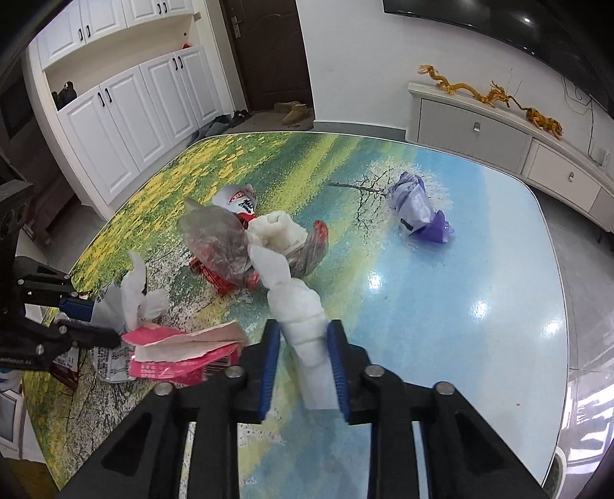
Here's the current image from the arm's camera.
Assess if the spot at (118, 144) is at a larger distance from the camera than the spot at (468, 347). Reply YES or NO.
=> YES
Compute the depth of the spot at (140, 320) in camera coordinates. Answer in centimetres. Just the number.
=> 11.7
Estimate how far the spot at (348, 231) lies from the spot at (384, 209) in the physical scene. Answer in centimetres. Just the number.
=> 4.2
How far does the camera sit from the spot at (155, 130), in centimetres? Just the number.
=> 133.1
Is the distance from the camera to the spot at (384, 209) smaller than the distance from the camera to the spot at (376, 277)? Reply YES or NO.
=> NO
